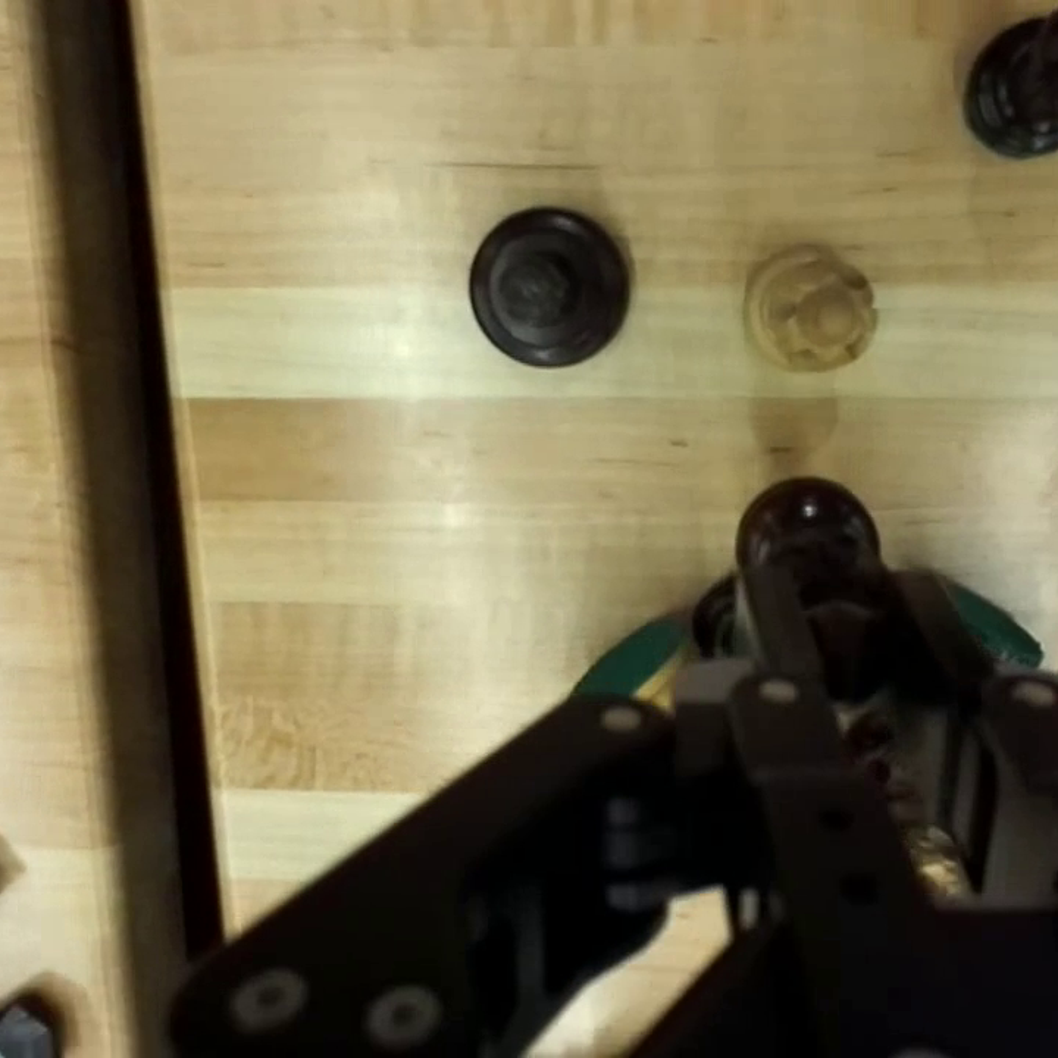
Along the viewing direction, how far away is the black pawn near (551, 288)? Roughly is fine. Answer in a sentence. -> The camera is 238 mm from the black pawn near (551, 288).
Determine whether the black pawn near (551, 288) is narrower than 48 mm. (Y/N) -> Y
